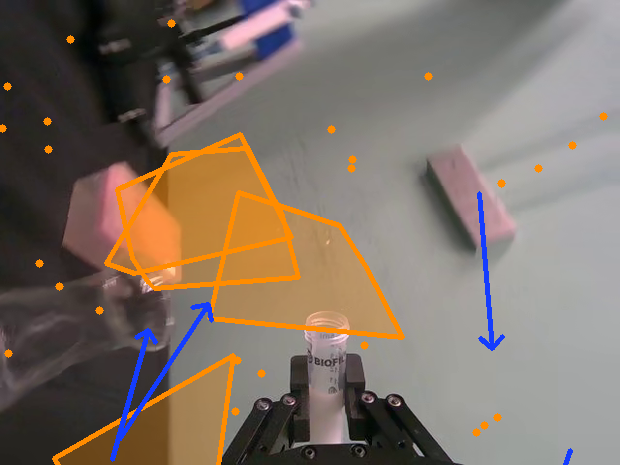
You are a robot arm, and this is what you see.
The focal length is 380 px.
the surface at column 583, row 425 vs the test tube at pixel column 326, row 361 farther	surface at column 583, row 425
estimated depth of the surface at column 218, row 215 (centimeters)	100.5
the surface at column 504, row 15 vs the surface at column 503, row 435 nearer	surface at column 503, row 435
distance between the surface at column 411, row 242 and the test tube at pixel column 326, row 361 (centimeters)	72.5
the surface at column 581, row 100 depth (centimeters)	91.7
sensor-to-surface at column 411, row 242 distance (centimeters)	83.6
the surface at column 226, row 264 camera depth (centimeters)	92.2
